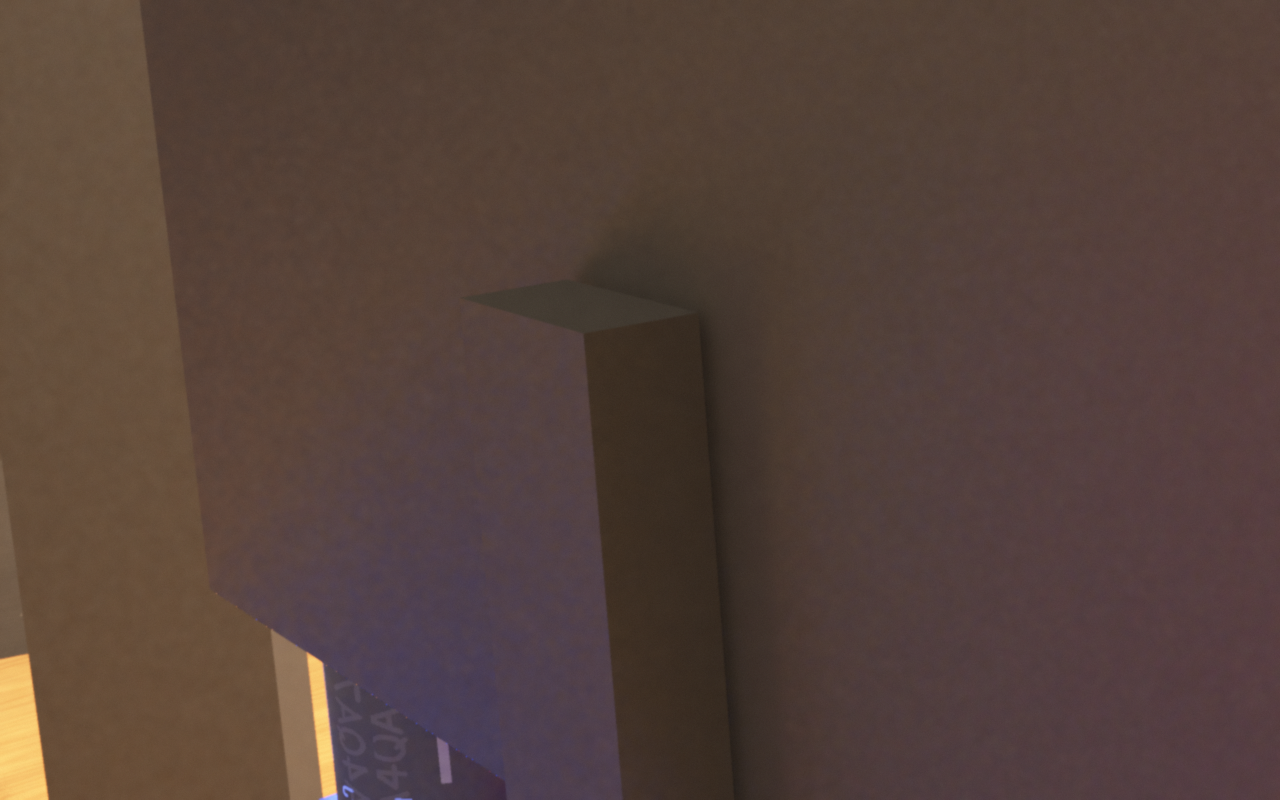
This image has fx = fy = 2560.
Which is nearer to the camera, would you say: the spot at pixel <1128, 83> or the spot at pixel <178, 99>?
the spot at pixel <1128, 83>
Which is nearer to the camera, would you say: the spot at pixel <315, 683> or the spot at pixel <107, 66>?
the spot at pixel <107, 66>
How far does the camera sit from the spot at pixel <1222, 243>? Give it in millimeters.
358 millimeters
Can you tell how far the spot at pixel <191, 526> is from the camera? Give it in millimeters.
2072 millimeters
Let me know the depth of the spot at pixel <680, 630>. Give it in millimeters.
500 millimeters
